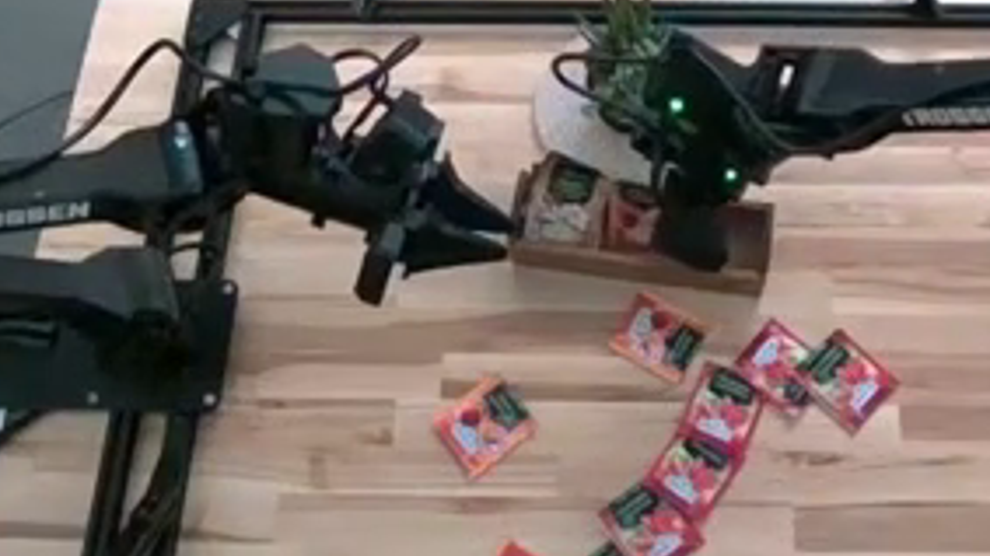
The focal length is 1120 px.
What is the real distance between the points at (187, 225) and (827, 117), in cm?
46.4
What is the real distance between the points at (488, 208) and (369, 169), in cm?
10.5
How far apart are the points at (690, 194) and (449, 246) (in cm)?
22.2
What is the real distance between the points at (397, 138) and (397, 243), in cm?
7.6
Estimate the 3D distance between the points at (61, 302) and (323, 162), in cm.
24.1
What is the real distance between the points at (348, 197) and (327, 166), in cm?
2.8
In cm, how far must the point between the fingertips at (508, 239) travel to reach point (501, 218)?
1.9
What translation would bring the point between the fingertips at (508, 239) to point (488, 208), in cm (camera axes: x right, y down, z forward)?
-1.7, -2.4, 0.5
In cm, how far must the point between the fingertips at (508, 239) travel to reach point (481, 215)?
3.1
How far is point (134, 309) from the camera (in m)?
0.887
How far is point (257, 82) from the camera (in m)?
0.753
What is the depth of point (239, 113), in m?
0.752
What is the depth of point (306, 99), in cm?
75.6
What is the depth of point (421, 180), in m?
0.870
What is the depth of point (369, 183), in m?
0.809
